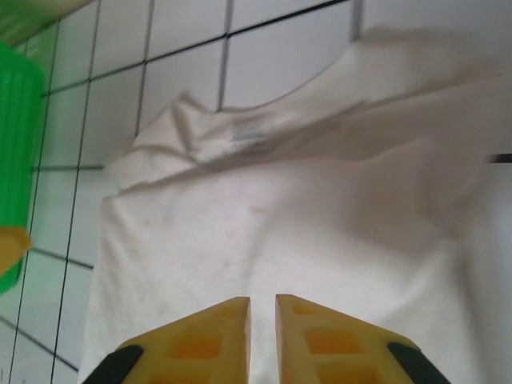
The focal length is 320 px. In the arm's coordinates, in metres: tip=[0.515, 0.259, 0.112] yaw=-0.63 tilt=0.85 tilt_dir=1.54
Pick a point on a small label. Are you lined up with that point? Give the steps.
Small label: at (248, 134)
Going straight down, the gripper lands at: (355, 288)
Offset right in the picture ≈ -0.064 m
Offset up in the picture ≈ 0.102 m
Picture right, in the arm's axes = (cos(yaw), sin(yaw)) = (cos(-0.63), sin(-0.63)) = (0.808, -0.589)
Picture up, in the arm's axes = (-sin(yaw), cos(yaw)) = (0.589, 0.808)
Move = offset right × picture right + offset up × picture up = -0.064 × (0.808, -0.589) + 0.102 × (0.589, 0.808) = (0.008, 0.120) m
Target = tip + move = (0.515, 0.259) + (0.008, 0.120) = (0.523, 0.379) m
Length of the move = √(0.008² + 0.120²) = 0.120 m
Lined up (within 0.02 m)? 0.120 ≥ 0.02, so no
